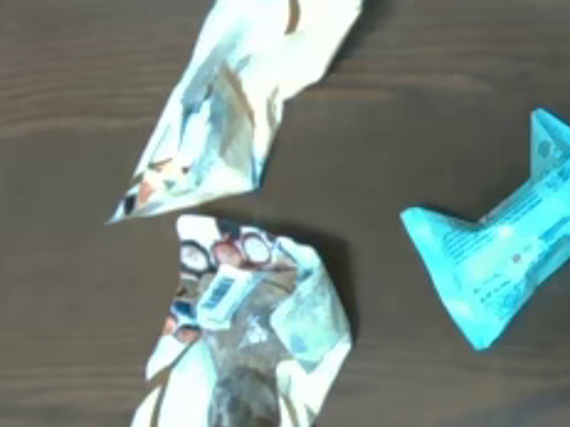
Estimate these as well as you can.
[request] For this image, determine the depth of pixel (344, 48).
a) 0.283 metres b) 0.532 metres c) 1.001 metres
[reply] b
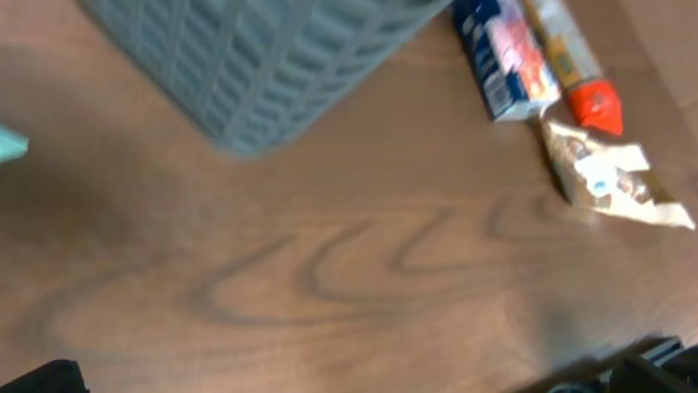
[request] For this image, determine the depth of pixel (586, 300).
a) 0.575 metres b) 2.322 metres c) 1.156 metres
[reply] a
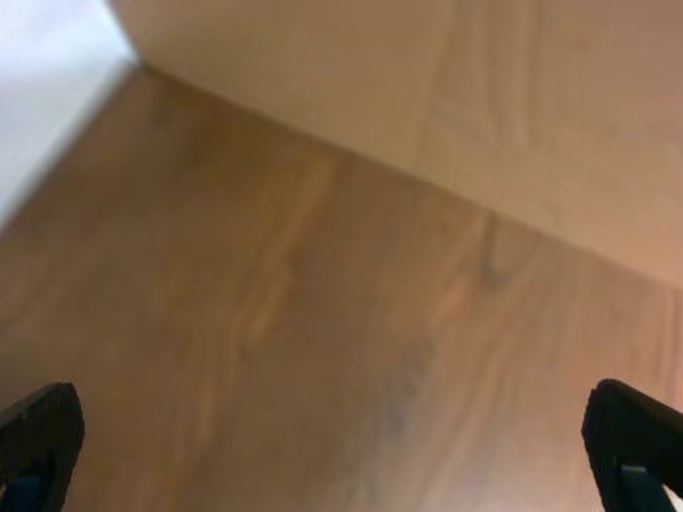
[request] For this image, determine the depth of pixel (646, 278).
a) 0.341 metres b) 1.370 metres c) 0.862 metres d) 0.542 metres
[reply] d
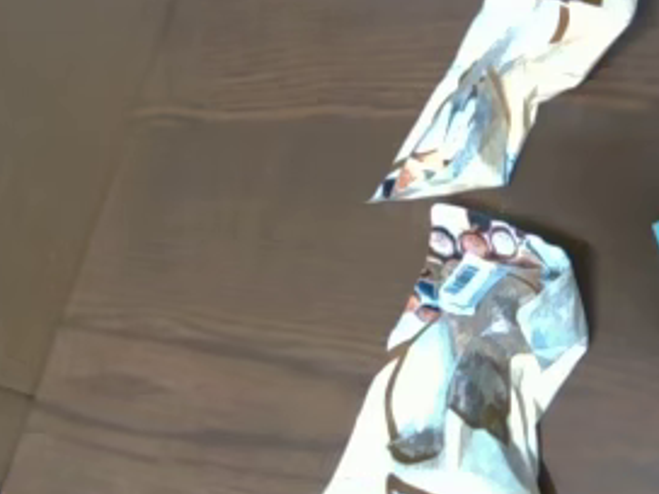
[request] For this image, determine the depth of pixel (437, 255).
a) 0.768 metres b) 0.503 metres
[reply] b
